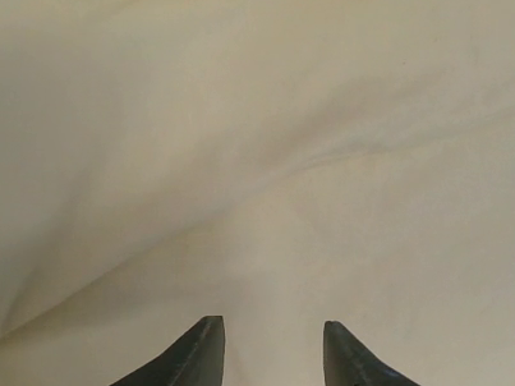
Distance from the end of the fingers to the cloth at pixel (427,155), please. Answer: 10.7 cm
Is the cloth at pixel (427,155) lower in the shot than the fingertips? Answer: no
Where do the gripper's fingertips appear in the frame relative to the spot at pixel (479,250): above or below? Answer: below
